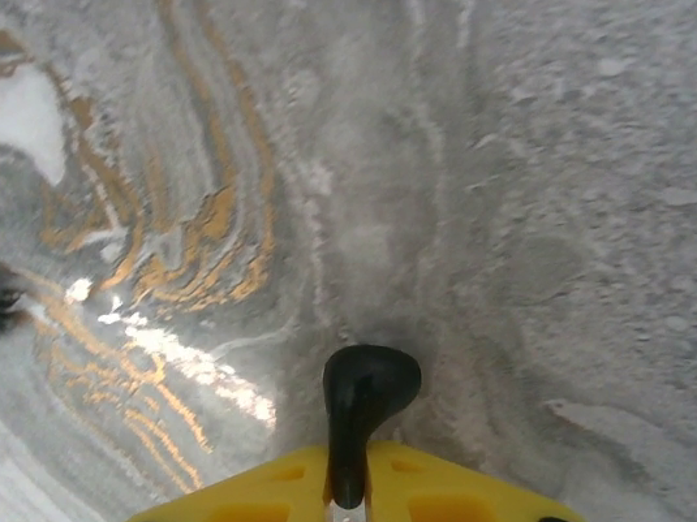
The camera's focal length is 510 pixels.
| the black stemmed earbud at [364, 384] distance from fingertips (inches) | 0.7 |
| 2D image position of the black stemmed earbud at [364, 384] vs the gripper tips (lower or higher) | higher |
